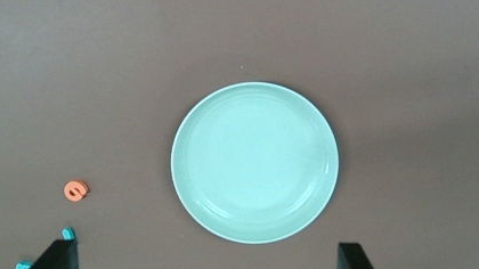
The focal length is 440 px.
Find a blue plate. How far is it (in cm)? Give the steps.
Pixel: (254, 161)
Opposite edges: (171, 162), (338, 162)
Apparent size = 338 - 171 = 167 px
True size ≈ 19.8 cm
Distance = focal length * true size / apparent size = 440 * 19.8 / 167 = 52.2 cm
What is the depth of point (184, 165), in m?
0.536
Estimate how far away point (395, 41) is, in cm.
52.3
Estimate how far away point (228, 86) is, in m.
0.533
